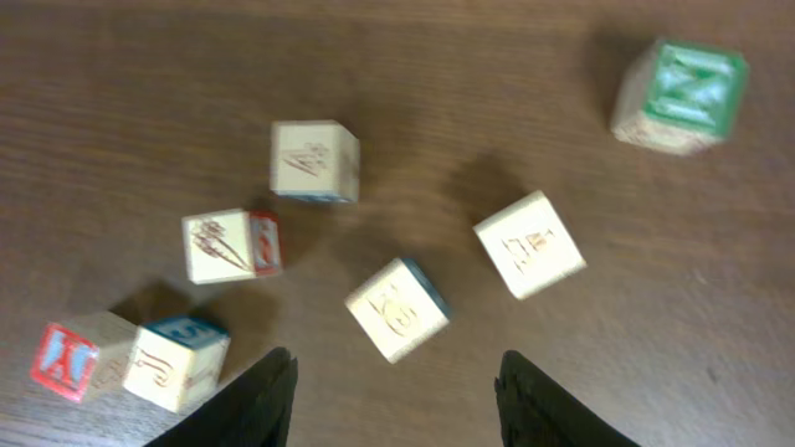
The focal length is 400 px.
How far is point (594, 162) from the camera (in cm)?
18.2
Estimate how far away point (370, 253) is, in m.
0.198
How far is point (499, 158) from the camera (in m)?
0.189
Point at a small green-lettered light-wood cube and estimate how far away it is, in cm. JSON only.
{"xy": [683, 86], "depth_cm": 14.8}
